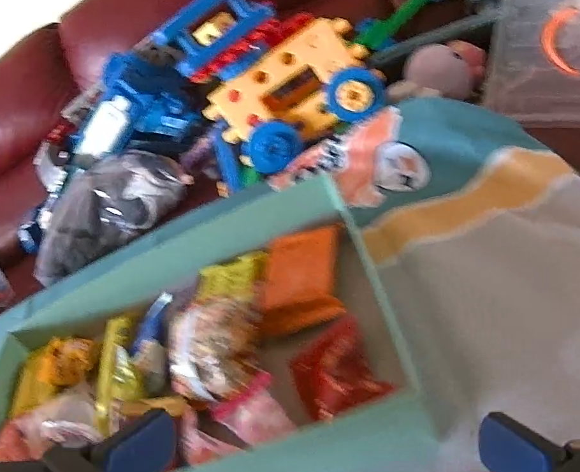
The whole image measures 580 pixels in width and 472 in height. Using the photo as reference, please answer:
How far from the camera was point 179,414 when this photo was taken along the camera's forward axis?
296 mm

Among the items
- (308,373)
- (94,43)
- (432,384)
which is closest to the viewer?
(432,384)

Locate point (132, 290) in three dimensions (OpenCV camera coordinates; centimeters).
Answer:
(-15.1, 4.9, 43.5)

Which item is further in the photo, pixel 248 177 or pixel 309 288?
pixel 248 177

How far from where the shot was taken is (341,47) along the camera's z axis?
550 mm

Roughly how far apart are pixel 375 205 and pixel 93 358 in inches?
11.69

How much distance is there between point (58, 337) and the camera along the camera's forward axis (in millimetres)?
424

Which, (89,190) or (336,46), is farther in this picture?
(89,190)

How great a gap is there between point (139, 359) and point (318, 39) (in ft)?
1.375

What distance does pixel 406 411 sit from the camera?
0.208 metres

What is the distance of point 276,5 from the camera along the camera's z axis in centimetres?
93.9

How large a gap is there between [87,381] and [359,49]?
1.572 feet

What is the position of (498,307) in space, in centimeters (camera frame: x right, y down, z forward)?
(13.5, 4.4, 28.4)

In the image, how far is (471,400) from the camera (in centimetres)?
24.3

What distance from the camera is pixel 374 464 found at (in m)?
0.230

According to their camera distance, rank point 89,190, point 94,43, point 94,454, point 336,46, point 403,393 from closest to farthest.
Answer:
point 94,454 → point 403,393 → point 336,46 → point 89,190 → point 94,43

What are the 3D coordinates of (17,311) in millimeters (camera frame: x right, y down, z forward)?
(-396, 95, 598)

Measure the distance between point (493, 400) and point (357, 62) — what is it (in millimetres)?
448

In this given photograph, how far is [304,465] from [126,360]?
0.171 m

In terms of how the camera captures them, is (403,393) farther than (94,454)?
Yes

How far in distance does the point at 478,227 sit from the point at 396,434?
0.195 meters

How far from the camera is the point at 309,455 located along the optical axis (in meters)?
0.217

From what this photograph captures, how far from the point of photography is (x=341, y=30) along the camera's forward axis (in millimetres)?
542
